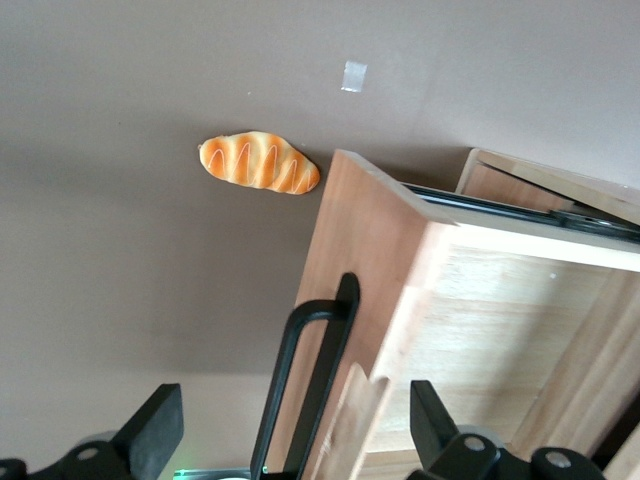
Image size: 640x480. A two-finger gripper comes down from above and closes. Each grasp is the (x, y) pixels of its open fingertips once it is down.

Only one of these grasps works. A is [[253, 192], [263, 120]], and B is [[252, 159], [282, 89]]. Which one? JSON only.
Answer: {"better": "A", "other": "finger_hits_object"}

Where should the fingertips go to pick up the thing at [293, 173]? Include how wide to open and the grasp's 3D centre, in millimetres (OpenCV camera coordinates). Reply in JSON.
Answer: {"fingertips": [[255, 192], [270, 122]], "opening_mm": 82, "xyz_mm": [-68, -99, 439]}

